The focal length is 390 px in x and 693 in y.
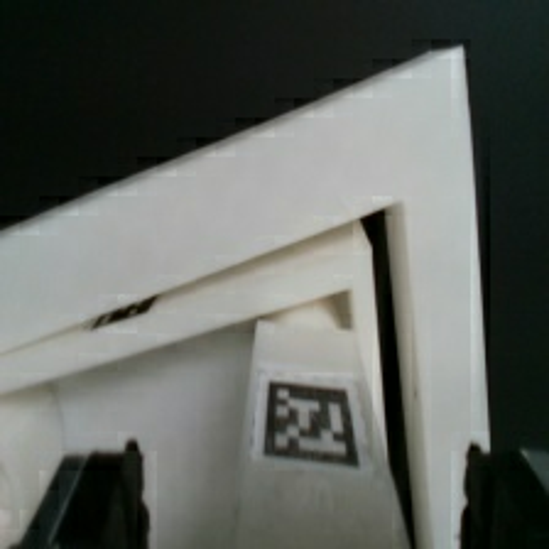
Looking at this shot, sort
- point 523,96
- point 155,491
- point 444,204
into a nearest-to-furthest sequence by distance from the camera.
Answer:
point 444,204
point 523,96
point 155,491

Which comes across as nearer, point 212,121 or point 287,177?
point 287,177

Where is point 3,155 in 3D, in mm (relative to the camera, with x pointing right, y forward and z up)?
(-101, 142, 24)

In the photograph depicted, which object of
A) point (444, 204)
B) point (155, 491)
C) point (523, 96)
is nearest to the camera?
point (444, 204)

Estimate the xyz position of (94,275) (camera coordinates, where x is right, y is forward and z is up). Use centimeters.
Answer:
(-5.7, 12.0, -0.1)

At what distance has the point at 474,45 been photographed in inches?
5.15

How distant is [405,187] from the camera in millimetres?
112

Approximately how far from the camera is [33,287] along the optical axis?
12.1 centimetres

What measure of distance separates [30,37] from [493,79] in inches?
6.32

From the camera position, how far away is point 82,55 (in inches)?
5.36

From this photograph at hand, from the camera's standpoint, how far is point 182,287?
0.12 m

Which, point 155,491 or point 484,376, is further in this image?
point 155,491

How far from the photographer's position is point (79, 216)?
0.12m

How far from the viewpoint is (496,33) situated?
5.12 inches

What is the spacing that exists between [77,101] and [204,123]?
1.80 inches

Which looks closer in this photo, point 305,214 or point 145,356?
point 305,214

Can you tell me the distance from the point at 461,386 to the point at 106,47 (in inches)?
5.26

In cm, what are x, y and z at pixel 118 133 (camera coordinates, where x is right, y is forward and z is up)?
(-5.7, 14.0, 2.8)

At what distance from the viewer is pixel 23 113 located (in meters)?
0.14

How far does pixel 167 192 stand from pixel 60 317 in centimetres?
4.2

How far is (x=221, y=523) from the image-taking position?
159mm

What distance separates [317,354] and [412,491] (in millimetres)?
50

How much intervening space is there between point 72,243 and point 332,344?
0.264 feet
